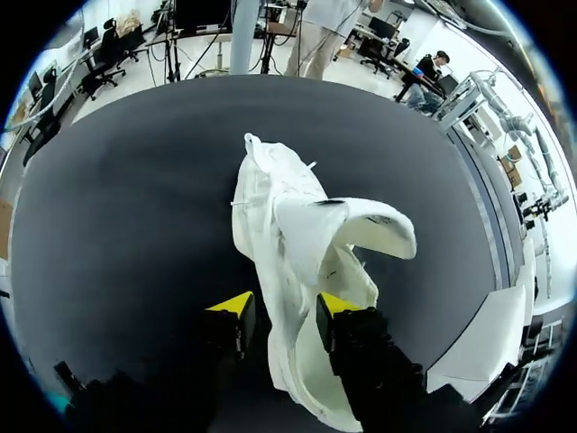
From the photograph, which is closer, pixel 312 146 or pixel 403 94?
pixel 312 146

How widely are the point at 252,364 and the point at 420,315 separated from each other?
257 millimetres

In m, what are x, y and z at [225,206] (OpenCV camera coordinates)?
(-0.072, -0.018, 0.217)

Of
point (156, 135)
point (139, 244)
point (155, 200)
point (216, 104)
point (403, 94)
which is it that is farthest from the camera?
point (403, 94)

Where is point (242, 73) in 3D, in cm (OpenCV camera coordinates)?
(-19.6, -64.7, 63.4)

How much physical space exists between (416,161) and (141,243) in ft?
1.746

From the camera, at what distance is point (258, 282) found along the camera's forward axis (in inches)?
7.67

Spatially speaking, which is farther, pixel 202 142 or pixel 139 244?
pixel 202 142

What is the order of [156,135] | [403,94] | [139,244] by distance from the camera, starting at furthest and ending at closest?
[403,94]
[156,135]
[139,244]

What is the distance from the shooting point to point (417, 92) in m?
1.544

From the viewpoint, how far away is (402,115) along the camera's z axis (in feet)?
1.439

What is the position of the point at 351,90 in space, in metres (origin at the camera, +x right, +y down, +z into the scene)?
(0.173, -0.351, 0.403)

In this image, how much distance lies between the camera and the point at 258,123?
0.903 ft

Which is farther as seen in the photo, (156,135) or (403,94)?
(403,94)

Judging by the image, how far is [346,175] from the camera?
0.903 ft

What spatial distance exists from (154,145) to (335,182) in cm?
28.2

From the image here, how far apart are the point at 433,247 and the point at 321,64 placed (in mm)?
1533

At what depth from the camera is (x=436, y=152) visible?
0.416m

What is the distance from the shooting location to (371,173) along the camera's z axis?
0.292m

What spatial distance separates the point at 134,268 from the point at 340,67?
341.4 cm

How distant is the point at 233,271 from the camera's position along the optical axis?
0.194 meters

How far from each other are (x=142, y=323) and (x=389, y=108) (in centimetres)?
70.4

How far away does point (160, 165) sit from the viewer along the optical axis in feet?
0.704
